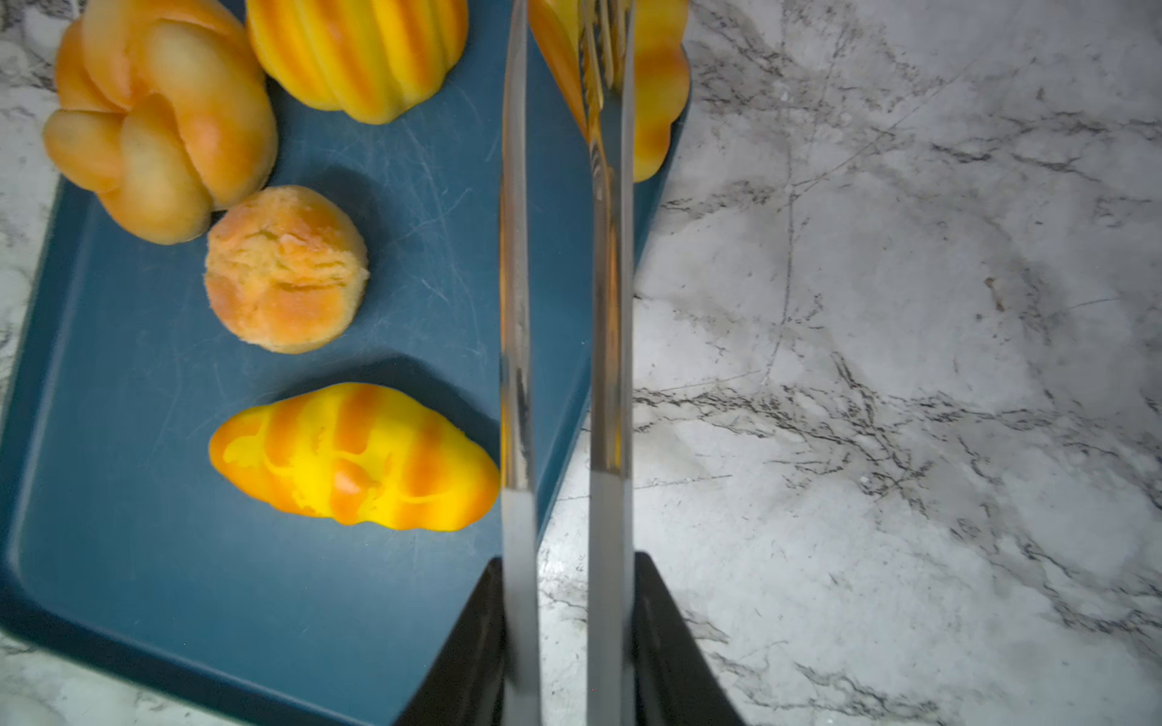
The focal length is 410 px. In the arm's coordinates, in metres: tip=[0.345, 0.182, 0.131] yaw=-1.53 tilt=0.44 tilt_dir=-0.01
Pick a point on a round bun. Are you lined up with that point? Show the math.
Round bun: pixel (288, 250)
Spot straight below the gripper: (568, 584)
Gap right in the picture ~ -0.113 m
Gap up in the picture ~ 0.087 m
Picture right, in the arm's axes = (cos(yaw), sin(yaw)) = (cos(-1.53), sin(-1.53)) = (0.041, -0.999)
Picture up, in the arm's axes = (-sin(yaw), cos(yaw)) = (0.999, 0.041)
Move = gap right * picture right + gap up * picture up = -0.113 * (0.041, -0.999) + 0.087 * (0.999, 0.041) = (0.082, 0.116) m
New position = tip + move = (0.345, 0.182) + (0.082, 0.116) = (0.427, 0.298) m
Length of the move = sqrt(0.082**2 + 0.116**2) = 0.142 m
Lined up (within 0.02 m)? 0.142 >= 0.02, so no
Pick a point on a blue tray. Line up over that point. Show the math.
Blue tray: pixel (284, 618)
Spot straight below the gripper: (568, 584)
Gap right in the picture ~ -0.149 m
Gap up in the picture ~ -0.086 m
Picture right, in the arm's axes = (cos(yaw), sin(yaw)) = (cos(-1.53), sin(-1.53)) = (0.041, -0.999)
Picture up, in the arm's axes = (-sin(yaw), cos(yaw)) = (0.999, 0.041)
Move = gap right * picture right + gap up * picture up = -0.149 * (0.041, -0.999) + (-0.086) * (0.999, 0.041) = (-0.092, 0.145) m
New position = tip + move = (0.345, 0.182) + (-0.092, 0.145) = (0.253, 0.327) m
Length of the move = sqrt((-0.092)**2 + 0.145**2) = 0.172 m
Already lined up (within 0.02 m)? 0.172 >= 0.02, so no
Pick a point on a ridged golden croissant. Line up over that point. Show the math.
Ridged golden croissant: pixel (361, 56)
Spot straight below the gripper: (568, 584)
Gap right in the picture ~ -0.081 m
Gap up in the picture ~ 0.158 m
Picture right, in the arm's axes = (cos(yaw), sin(yaw)) = (cos(-1.53), sin(-1.53)) = (0.041, -0.999)
Picture up, in the arm's axes = (-sin(yaw), cos(yaw)) = (0.999, 0.041)
Move = gap right * picture right + gap up * picture up = -0.081 * (0.041, -0.999) + 0.158 * (0.999, 0.041) = (0.155, 0.087) m
New position = tip + move = (0.345, 0.182) + (0.155, 0.087) = (0.500, 0.269) m
Length of the move = sqrt(0.155**2 + 0.087**2) = 0.178 m
Already lined up (within 0.02 m)? 0.178 >= 0.02, so no
